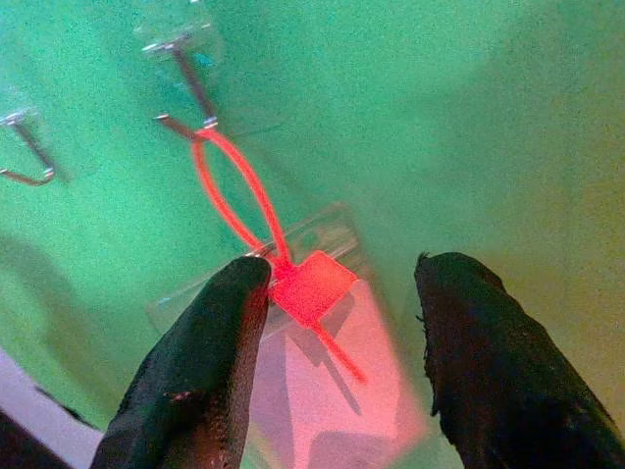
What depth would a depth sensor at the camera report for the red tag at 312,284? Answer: Around 111mm.
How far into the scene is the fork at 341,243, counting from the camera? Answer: Not in frame.
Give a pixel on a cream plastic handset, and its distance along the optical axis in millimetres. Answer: Not in frame.
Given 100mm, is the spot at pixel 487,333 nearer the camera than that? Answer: Yes.
